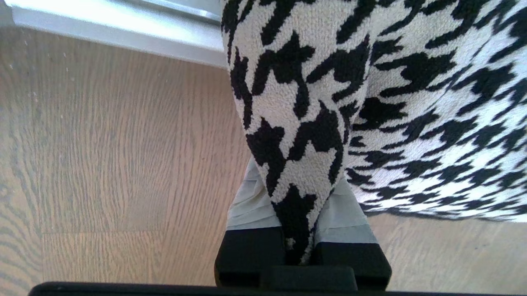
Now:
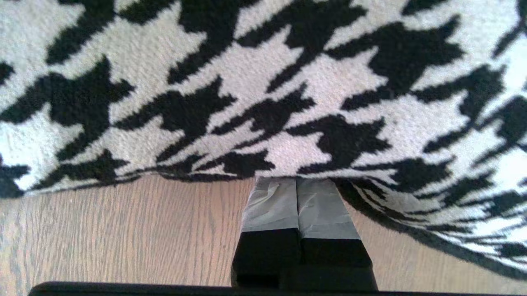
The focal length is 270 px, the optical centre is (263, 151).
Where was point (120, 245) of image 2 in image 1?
[113, 156]
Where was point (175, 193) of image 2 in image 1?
[160, 113]
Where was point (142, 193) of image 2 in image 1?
[130, 111]
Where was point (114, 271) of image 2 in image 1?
[109, 177]
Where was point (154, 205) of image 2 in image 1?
[141, 123]
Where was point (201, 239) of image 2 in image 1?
[183, 152]
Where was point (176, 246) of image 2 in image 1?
[162, 157]
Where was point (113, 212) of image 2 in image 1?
[103, 128]
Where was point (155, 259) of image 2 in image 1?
[144, 167]
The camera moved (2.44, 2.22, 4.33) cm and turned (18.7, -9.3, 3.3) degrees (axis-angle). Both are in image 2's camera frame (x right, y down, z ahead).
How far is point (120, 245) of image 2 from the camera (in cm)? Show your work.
Match in image 1: (113, 156)
Lens distortion: small
Without the rotation = (113, 156) rotated by (-18.7, 9.3, -3.3) degrees = (162, 252)
Shift in x = 162 − 120 = 42 px
Pixels from centre = 162 − 263 = -101 px
Depth = (focal length × move right − pixels from centre × move ahead) / shift = (270 × 2.44 − (-101) × 4.33) / 42 = (658.8 − (-437.33)) / 42 = 1096.13 / 42 = 26.1 cm
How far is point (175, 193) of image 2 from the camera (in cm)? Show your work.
Match in image 1: (160, 113)
Lens distortion: small
Without the rotation = (160, 113) rotated by (-18.7, 9.3, -3.3) degrees = (208, 206)
Shift in x = 208 − 175 = 33 px
Pixels from centre = 208 − 263 = -55 px
Depth = (focal length × move right − pixels from centre × move ahead) / shift = (270 × 2.44 − (-55) × 4.33) / 33 = (658.8 − (-238.15)) / 33 = 896.95 / 33 = 27.2 cm
